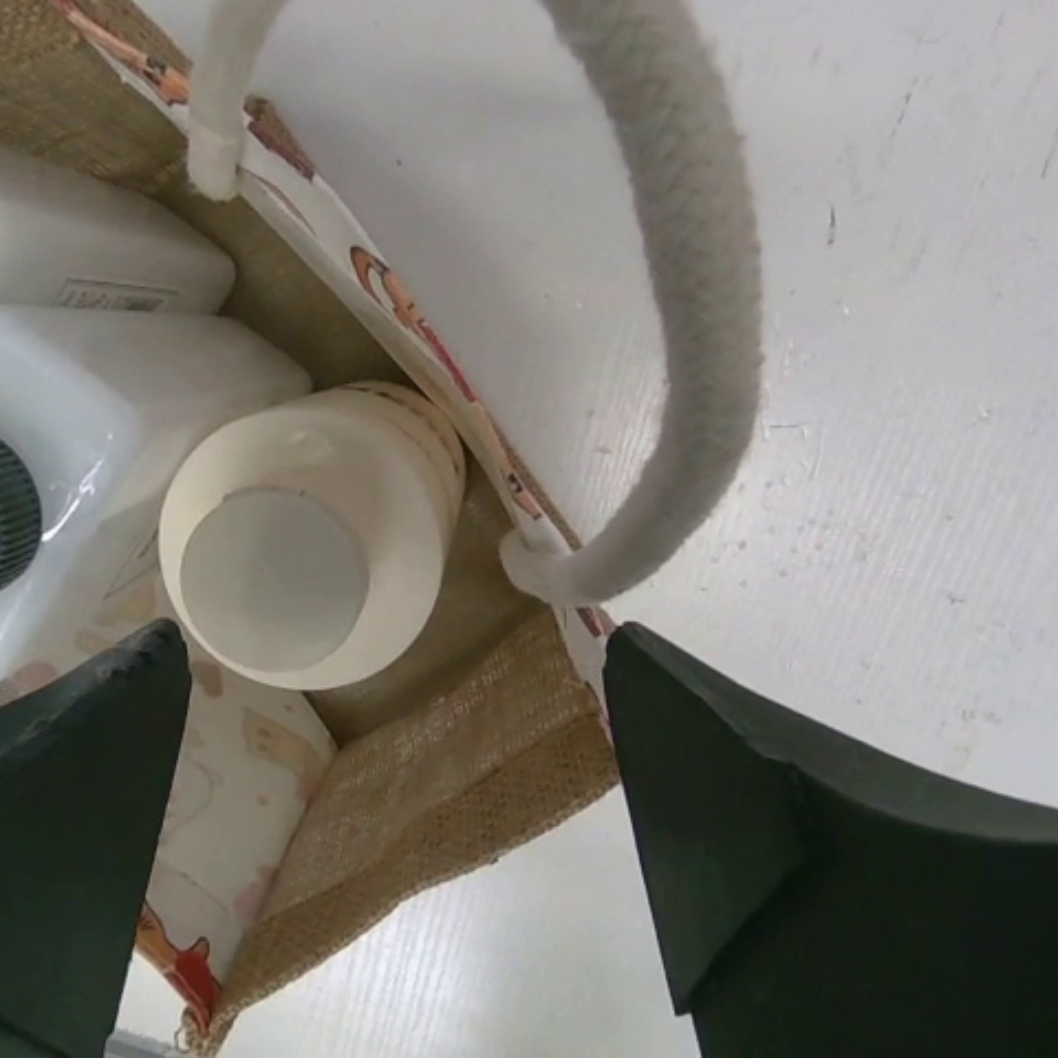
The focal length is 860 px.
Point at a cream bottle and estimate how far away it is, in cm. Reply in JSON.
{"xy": [294, 563], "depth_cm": 17.9}
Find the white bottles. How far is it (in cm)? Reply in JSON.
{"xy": [29, 406], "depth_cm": 16.9}
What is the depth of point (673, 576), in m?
0.322
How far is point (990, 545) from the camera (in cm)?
30.6
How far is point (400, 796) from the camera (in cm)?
25.1
